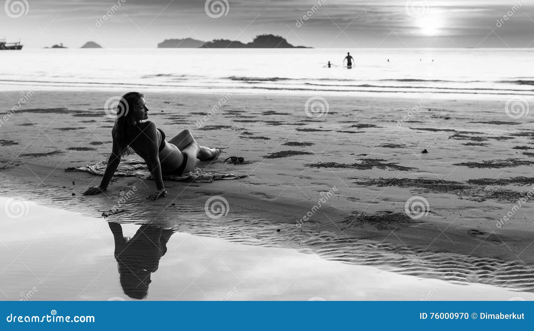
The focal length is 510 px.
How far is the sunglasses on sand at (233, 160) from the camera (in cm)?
803.1
